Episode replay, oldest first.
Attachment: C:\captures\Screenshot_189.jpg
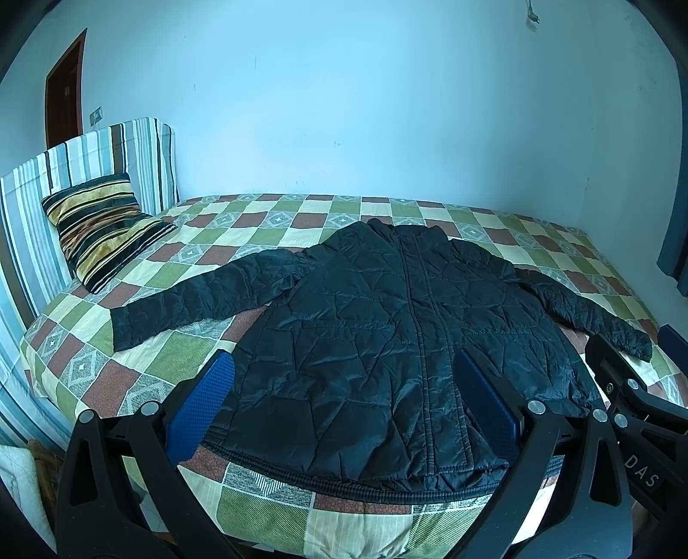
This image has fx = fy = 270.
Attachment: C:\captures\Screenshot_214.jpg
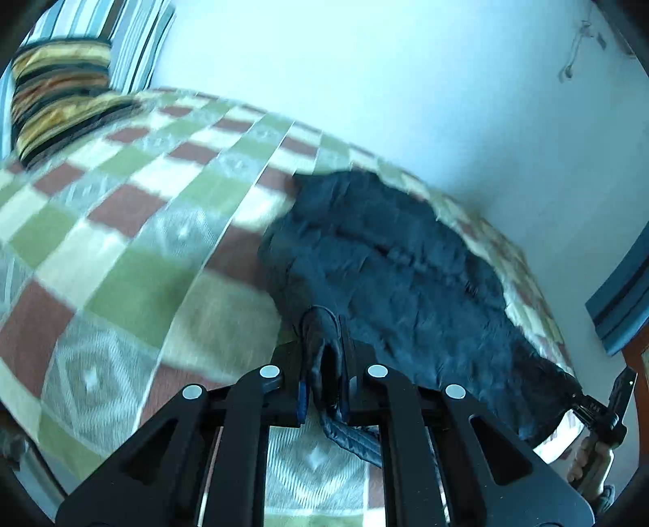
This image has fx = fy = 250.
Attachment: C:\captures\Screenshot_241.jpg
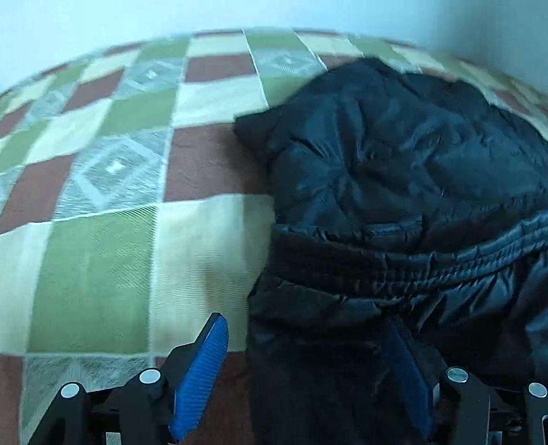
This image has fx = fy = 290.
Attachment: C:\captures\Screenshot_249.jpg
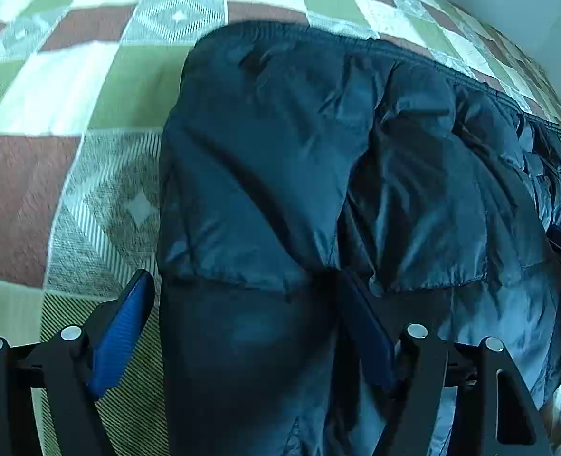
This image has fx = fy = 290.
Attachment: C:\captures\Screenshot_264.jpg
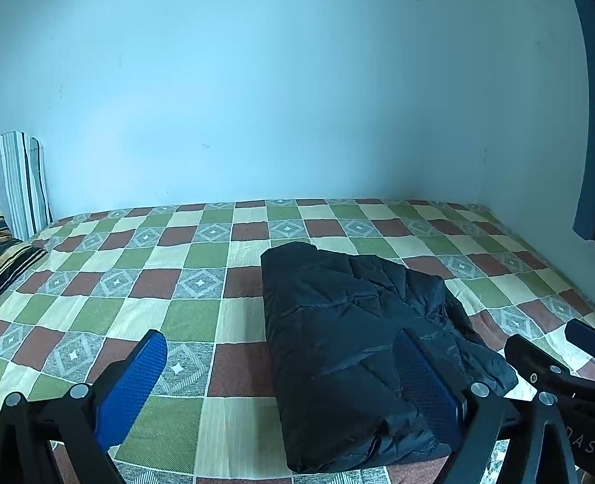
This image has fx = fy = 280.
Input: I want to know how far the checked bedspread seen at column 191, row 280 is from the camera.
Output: 52.3 cm
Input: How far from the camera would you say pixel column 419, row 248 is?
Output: 64.5 cm
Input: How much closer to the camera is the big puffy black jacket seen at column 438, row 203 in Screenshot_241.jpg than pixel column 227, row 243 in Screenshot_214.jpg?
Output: 14.6 cm
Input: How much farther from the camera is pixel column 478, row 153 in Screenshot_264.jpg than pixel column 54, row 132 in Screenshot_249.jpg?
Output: 76.0 cm
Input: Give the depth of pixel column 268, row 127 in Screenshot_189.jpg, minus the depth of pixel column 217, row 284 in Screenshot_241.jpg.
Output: 70.1 cm
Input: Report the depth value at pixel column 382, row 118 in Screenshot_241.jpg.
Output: 21.4 cm
